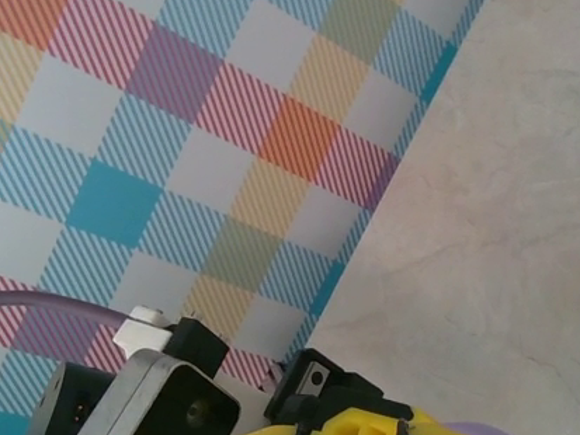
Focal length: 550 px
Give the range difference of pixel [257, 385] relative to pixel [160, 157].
12.3 centimeters farther.
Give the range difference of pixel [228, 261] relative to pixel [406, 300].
16.3 centimeters farther.
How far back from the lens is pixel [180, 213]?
About 71.9 centimeters from the camera.
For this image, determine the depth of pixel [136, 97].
Approximately 67.0 centimeters.
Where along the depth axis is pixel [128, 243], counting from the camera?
71.0 centimeters from the camera.
